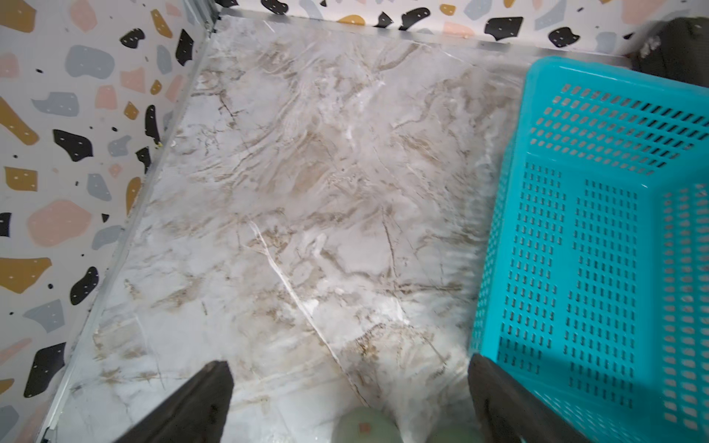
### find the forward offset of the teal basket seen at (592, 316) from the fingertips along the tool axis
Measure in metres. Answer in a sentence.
The axial distance from the jaws to the teal basket is 0.16 meters.

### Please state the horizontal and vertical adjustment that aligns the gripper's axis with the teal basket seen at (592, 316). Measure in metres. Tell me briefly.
Move the gripper 0.29 meters right and 0.13 meters down.

